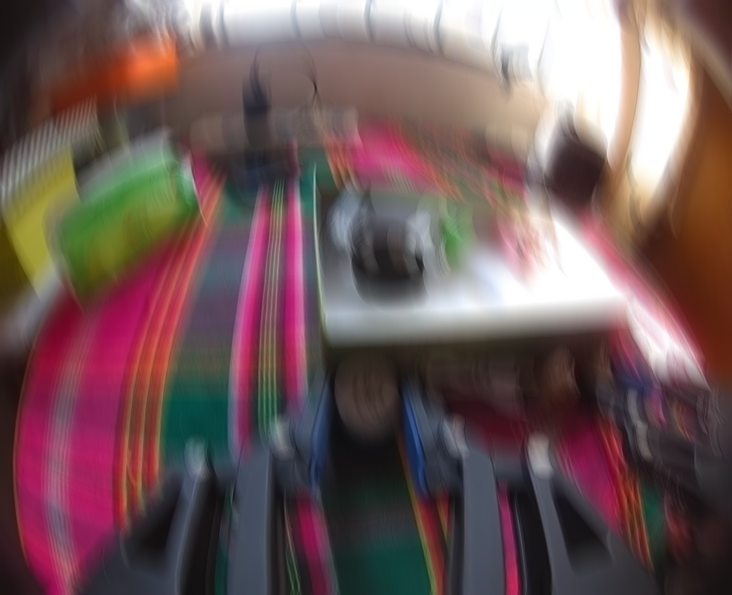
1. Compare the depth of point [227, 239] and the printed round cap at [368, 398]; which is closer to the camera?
the printed round cap at [368, 398]
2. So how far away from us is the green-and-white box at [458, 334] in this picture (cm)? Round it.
12 centimetres
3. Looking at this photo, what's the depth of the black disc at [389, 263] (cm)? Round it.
16 centimetres
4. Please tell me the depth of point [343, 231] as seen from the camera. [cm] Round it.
16 centimetres
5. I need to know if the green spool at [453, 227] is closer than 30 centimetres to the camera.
yep
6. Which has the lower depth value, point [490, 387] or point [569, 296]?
point [490, 387]
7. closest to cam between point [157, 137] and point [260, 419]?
point [260, 419]
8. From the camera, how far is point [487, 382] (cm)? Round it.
13 centimetres
